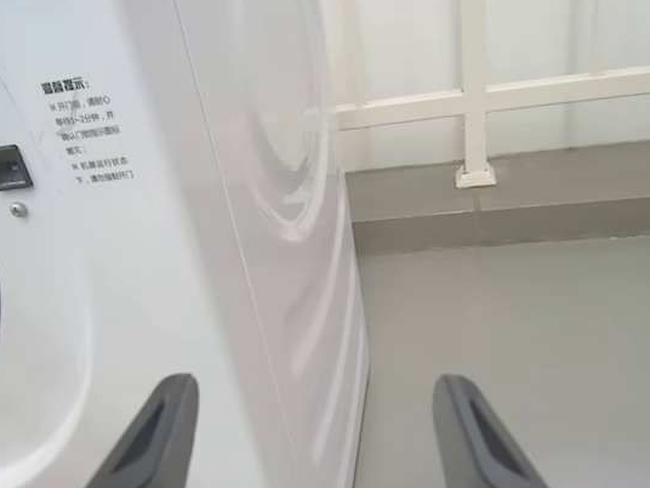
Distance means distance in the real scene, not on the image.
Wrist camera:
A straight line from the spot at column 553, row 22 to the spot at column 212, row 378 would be 1.08 m long.
